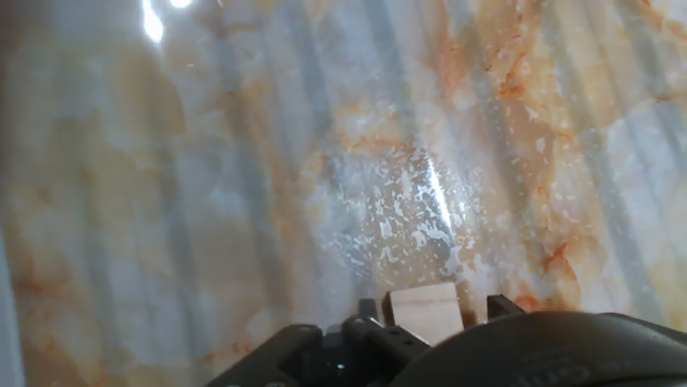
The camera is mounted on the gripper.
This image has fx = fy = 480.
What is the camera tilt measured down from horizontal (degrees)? 80
